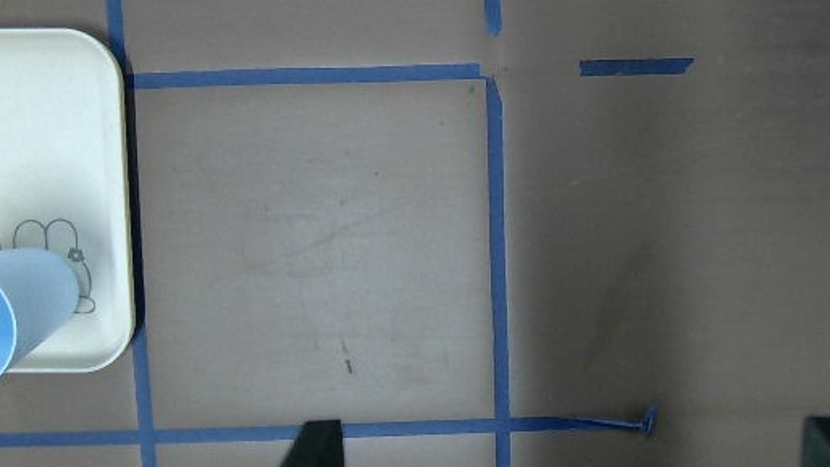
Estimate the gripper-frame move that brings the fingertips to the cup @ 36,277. 0.303 meters left, 0.044 meters down, 0.285 meters forward
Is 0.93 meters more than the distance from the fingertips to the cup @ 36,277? yes
